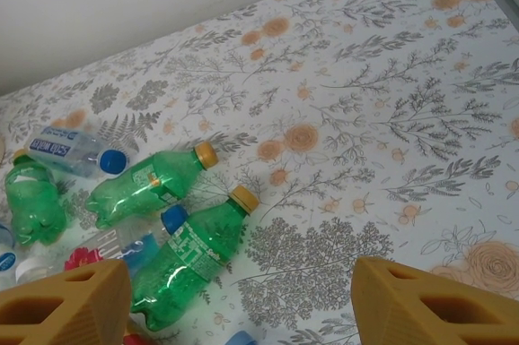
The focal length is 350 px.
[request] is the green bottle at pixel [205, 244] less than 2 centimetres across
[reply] No
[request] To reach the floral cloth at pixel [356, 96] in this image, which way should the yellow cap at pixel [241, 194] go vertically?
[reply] Up
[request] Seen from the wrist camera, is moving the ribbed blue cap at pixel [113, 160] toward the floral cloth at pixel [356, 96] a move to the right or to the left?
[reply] Right
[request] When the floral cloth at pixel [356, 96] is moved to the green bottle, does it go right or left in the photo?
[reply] Left
